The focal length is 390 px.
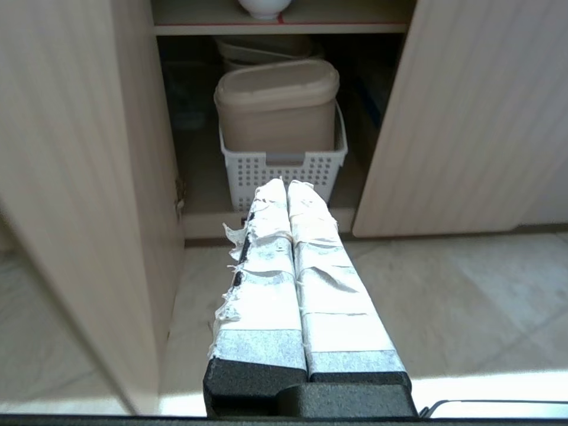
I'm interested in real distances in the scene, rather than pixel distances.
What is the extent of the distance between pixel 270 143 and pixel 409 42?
11.93 inches

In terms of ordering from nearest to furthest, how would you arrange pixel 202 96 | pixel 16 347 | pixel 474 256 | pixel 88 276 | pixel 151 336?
pixel 88 276
pixel 151 336
pixel 16 347
pixel 474 256
pixel 202 96

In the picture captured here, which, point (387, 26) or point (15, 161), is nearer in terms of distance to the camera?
point (15, 161)

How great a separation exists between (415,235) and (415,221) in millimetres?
107

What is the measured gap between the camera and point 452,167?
81.4cm

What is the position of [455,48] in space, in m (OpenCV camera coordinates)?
(0.270, -0.260, 0.628)

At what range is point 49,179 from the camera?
1.003ft

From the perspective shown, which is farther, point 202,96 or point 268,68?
point 202,96

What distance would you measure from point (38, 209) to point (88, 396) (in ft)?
1.780

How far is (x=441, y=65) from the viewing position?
2.117 feet

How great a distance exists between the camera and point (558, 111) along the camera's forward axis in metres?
0.742

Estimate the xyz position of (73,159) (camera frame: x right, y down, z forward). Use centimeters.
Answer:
(-20.0, -5.1, 34.6)

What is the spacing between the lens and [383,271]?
3.059 feet

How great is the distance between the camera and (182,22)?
0.662 metres

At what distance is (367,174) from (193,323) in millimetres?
480

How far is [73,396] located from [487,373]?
2.603 feet

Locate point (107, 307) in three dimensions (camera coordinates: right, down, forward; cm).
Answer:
(-20.8, 11.1, 43.1)

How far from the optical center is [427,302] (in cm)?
87.5

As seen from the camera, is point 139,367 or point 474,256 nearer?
point 139,367

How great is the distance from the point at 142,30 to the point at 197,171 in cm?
47.2

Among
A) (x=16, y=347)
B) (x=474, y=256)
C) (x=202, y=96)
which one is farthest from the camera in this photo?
(x=202, y=96)

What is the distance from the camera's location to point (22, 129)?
269mm

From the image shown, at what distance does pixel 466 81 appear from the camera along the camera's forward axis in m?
0.673
